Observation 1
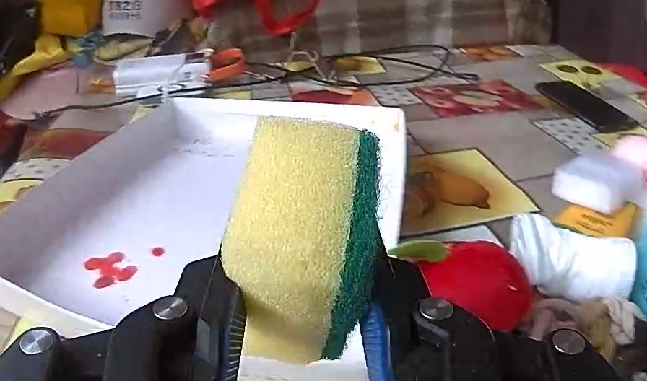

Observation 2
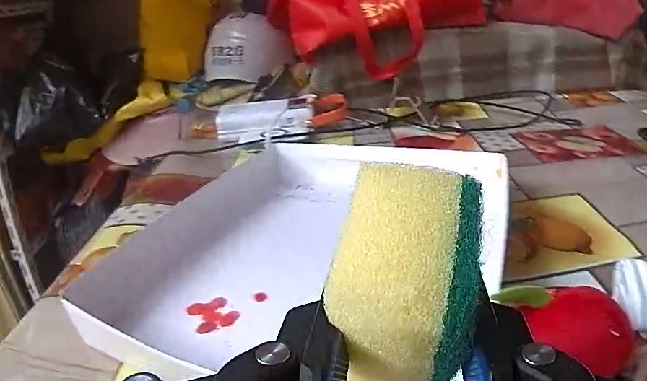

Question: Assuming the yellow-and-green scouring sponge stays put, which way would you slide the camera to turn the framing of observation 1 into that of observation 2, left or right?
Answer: left

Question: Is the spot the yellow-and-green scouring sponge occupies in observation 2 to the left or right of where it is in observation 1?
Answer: right

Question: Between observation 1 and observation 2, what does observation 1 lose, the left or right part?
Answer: left

